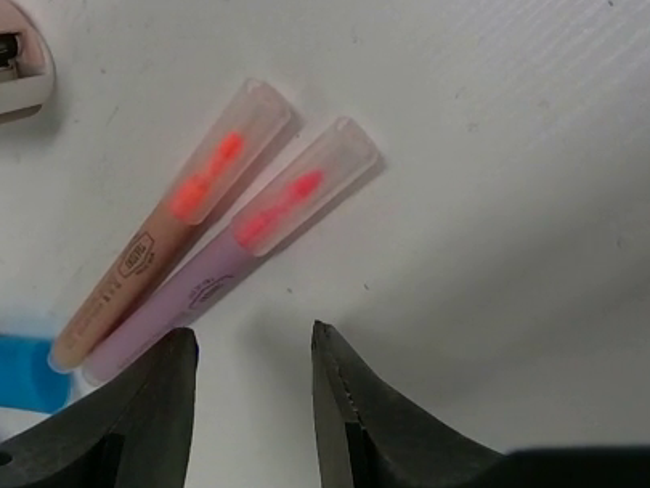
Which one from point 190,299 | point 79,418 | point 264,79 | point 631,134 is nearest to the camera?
point 79,418

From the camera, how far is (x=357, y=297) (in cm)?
15.8

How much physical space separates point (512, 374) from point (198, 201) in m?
0.085

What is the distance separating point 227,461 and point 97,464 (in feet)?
0.439

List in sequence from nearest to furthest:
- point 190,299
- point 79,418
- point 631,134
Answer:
point 79,418, point 631,134, point 190,299

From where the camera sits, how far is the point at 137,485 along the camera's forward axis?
0.082 metres

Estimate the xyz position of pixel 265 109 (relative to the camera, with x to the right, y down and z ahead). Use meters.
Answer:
(-0.013, -0.030, 0.141)

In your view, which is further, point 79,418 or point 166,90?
point 166,90

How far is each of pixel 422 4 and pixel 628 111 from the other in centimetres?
4.4

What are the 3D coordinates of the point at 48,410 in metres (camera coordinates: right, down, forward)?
(-0.090, 0.054, 0.199)

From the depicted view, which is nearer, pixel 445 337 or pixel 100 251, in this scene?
pixel 445 337

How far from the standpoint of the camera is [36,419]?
0.224m

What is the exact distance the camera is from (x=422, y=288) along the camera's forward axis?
5.94 inches

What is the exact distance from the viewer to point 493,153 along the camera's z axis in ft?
0.439

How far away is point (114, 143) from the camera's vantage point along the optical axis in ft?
0.545

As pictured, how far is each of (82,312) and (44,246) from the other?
2.5cm

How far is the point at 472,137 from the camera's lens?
0.134m

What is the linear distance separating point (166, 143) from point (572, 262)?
100mm

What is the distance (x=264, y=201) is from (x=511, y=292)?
5.9cm

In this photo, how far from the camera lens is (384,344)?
160mm

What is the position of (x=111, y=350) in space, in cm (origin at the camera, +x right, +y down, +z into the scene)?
(-6.5, 3.2, 18.8)

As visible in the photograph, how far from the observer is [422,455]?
7.5 centimetres

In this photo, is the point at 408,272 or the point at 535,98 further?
the point at 408,272
